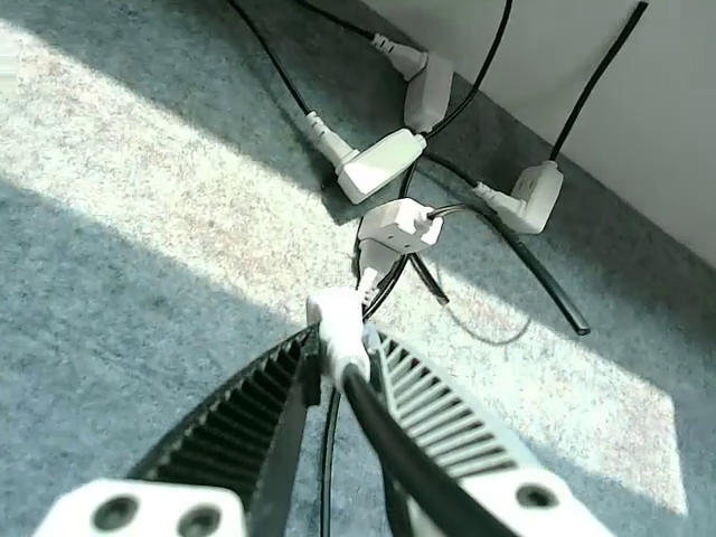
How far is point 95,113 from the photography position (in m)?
0.253

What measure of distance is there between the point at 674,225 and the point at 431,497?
1.690 ft

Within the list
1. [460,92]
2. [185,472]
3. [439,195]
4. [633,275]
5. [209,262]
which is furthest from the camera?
[633,275]

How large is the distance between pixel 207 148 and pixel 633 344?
371 mm

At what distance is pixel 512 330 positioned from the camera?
0.359 metres

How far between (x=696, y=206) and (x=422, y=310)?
30.7 cm

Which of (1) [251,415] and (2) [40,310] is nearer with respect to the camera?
(1) [251,415]

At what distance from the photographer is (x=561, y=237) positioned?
1.358 feet

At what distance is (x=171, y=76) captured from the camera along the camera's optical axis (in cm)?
27.9

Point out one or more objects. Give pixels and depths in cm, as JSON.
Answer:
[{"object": "wall", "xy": [627, 101], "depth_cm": 38.1}, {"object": "white socket block", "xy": [394, 227], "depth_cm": 27.8}]

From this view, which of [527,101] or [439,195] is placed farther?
[527,101]

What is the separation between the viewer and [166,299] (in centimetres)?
24.6

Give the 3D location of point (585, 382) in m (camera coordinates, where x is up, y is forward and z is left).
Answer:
(-0.086, 0.384, -0.173)

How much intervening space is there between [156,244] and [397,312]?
14.5 centimetres

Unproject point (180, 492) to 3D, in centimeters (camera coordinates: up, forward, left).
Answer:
(-3.3, 7.4, 2.6)

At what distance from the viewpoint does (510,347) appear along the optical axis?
0.353m

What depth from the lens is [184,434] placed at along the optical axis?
8.8cm

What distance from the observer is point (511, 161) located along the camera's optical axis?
1.332 ft
